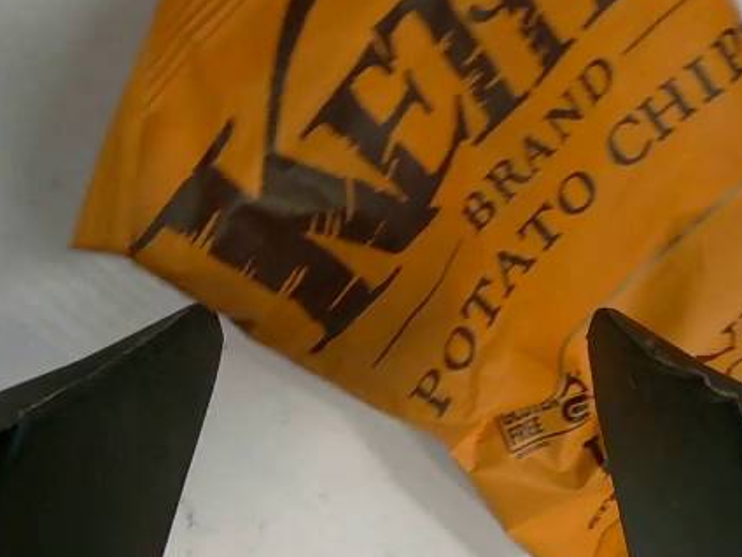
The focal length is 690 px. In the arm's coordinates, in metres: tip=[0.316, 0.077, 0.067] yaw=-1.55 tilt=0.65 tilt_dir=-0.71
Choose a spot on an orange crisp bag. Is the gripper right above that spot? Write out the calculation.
Orange crisp bag: at (452, 107)
Going straight down, the gripper lands at: (387, 305)
Offset right in the picture ≈ 0.020 m
Offset up in the picture ≈ 0.042 m
Picture right, in the arm's axes = (cos(yaw), sin(yaw)) = (cos(-1.55), sin(-1.55)) = (0.021, -1.000)
Picture up, in the arm's axes = (-sin(yaw), cos(yaw)) = (1.000, 0.021)
Move = offset right × picture right + offset up × picture up = 0.020 × (0.021, -1.000) + 0.042 × (1.000, 0.021) = (0.042, -0.019) m
Target = tip + move = (0.316, 0.077) + (0.042, -0.019) = (0.358, 0.058) m
Length of the move = √(0.042² + (-0.019)²) = 0.046 m
Lined up (within 0.02 m)? 0.046 ≥ 0.02, so no
